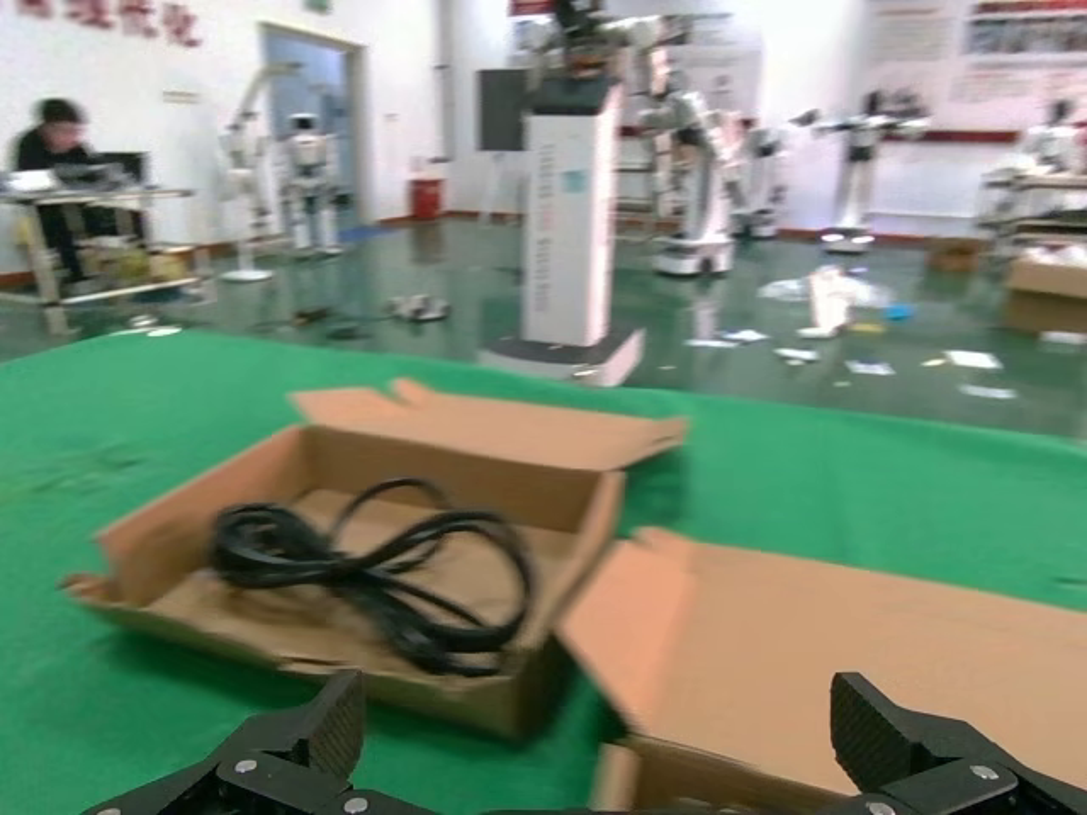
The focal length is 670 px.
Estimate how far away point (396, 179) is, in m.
6.841
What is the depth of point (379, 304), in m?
4.487
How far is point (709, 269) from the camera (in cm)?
541.2
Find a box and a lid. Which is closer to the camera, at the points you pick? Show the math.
Box: at (537, 466), depth ≈ 45.9 cm
Lid: at (500, 428), depth ≈ 59.5 cm
Depths: 45.9 < 59.5
Closer to the camera: box
